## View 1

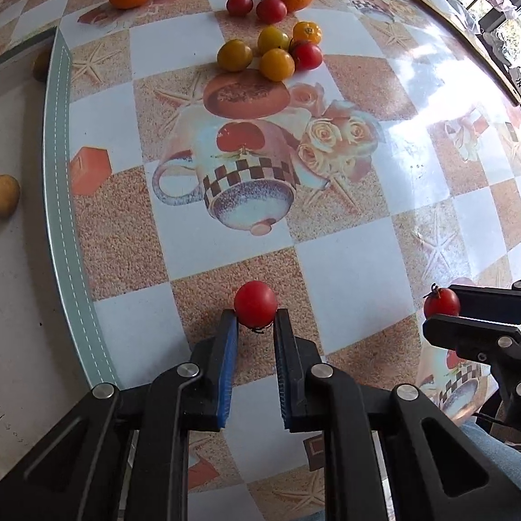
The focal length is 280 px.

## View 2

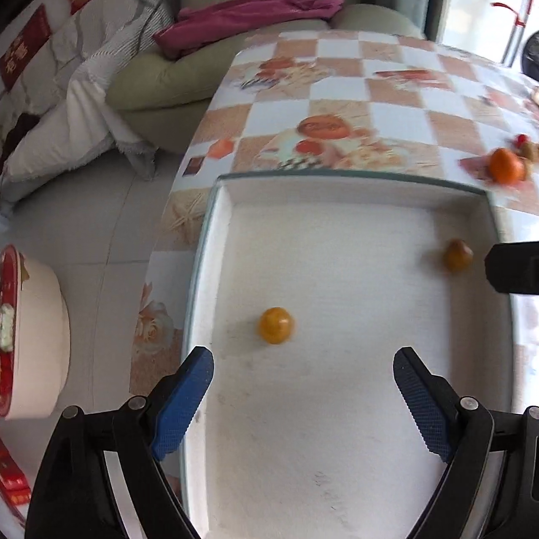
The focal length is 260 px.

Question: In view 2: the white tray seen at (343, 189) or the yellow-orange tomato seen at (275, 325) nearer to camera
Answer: The yellow-orange tomato

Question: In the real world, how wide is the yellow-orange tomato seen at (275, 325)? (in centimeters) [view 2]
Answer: 2.2 centimetres

